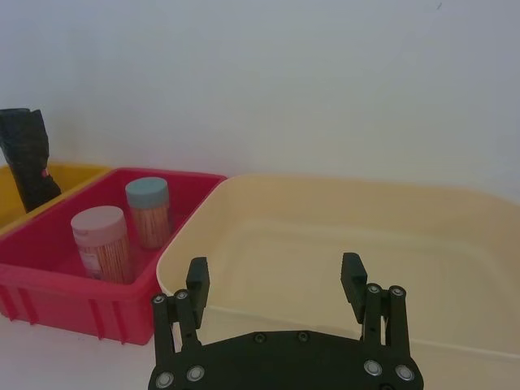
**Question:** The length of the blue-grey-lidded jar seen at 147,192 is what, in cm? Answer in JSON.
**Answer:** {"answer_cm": 8.8}

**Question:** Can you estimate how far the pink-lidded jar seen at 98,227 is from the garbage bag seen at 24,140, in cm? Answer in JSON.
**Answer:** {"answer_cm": 18.8}

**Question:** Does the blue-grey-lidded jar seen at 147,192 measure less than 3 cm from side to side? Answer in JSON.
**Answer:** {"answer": false}

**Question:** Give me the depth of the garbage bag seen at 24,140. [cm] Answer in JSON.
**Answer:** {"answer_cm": 39.0}

